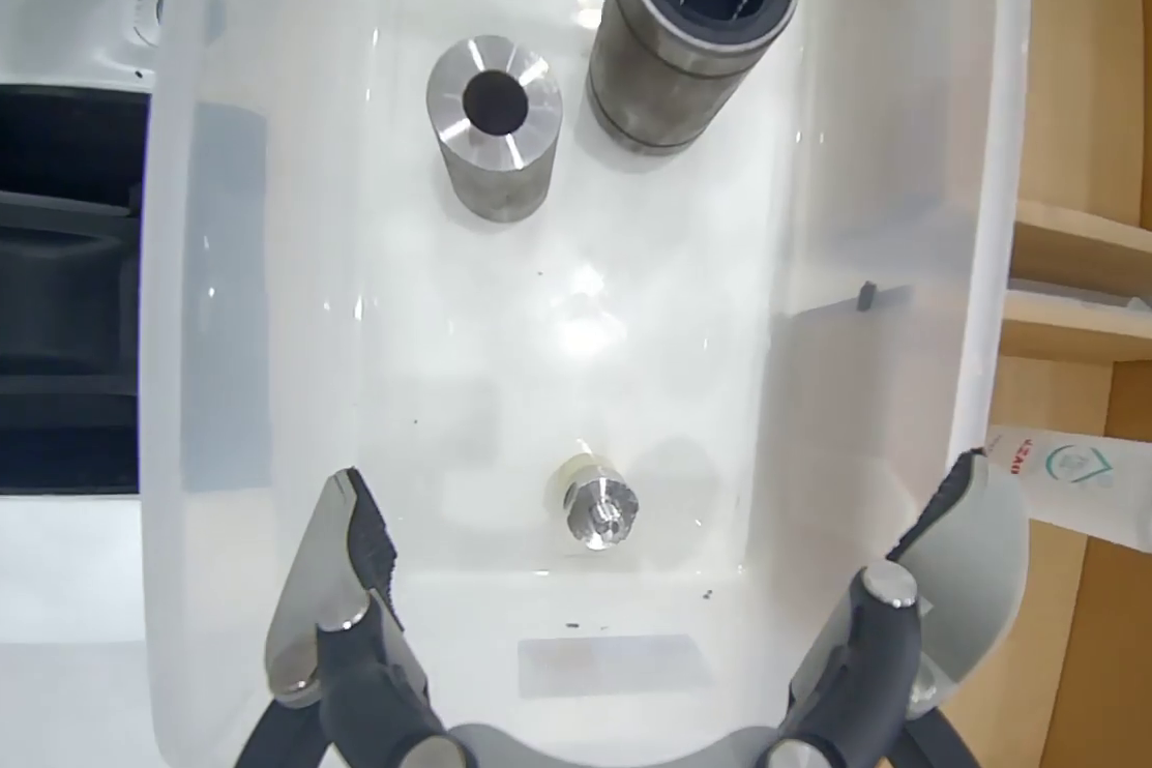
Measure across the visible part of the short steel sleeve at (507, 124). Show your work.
Actual span: about 3.7 cm
Endpoints: (439, 147), (561, 106)
Span in pixels = sqrt((561 - 439)^2 + (147 - 106)^2) = 129 px
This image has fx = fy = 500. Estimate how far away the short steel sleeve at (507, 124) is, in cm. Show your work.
Distance from the camera = focal length * actual span / span in pixels = 500 * 3.7 / 129 = 14.3 cm
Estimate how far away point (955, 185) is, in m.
0.131
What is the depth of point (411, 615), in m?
0.202
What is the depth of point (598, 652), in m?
0.221
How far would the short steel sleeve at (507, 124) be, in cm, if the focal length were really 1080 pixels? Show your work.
Distance from the camera = focal length * actual span / span in pixels = 1080 * 3.7 / 129 = 31.0 cm
